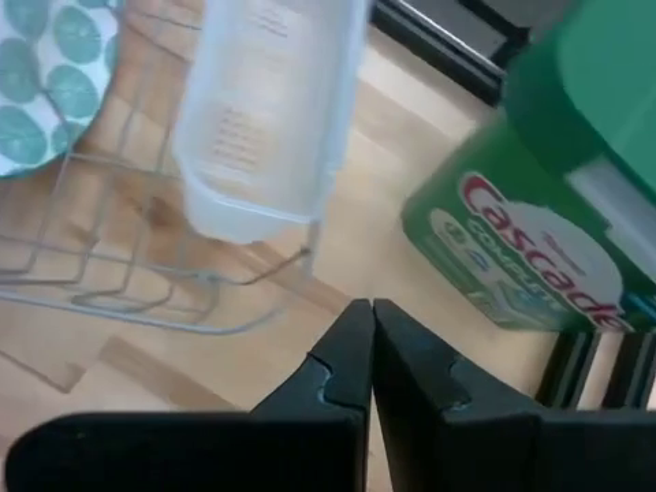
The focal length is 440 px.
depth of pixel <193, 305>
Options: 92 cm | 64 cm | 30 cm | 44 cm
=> 30 cm
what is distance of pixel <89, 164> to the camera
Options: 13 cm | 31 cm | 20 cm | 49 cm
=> 31 cm
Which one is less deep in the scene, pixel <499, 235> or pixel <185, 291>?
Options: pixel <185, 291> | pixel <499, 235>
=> pixel <499, 235>
